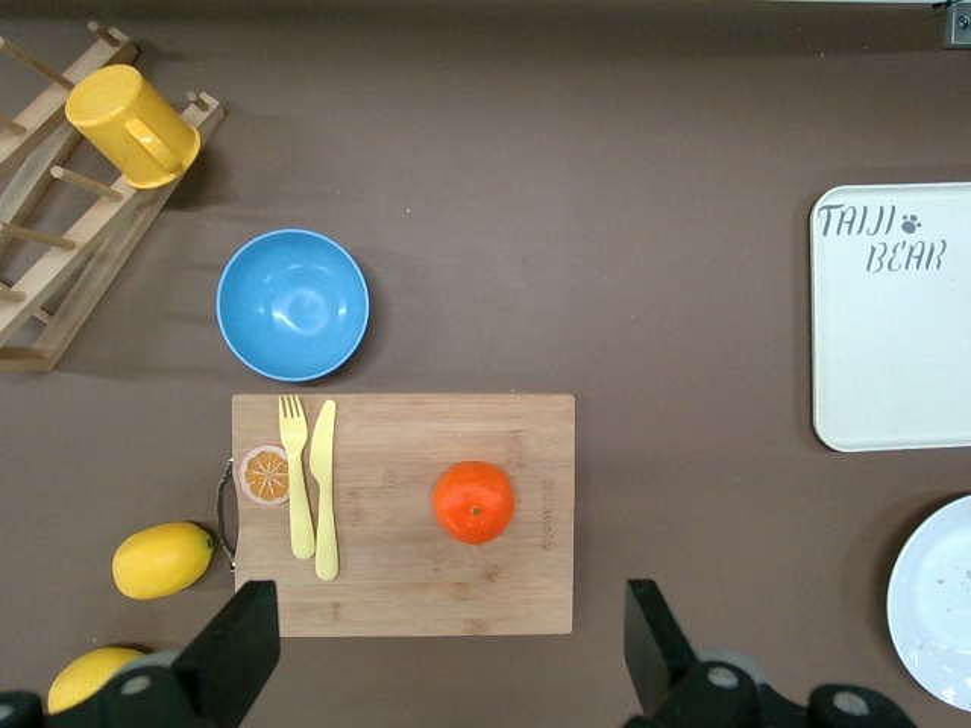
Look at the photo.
Would it be wrong to say the blue bowl at pixel x=292, y=296 is in the left half of the picture?
Options: no | yes
Answer: no
Claim one: the blue bowl at pixel x=292, y=296 is bigger than the orange at pixel x=474, y=499. Claim two: the orange at pixel x=474, y=499 is bigger than the blue bowl at pixel x=292, y=296. Which claim is true, claim one or claim two?
Options: claim two | claim one
Answer: claim one
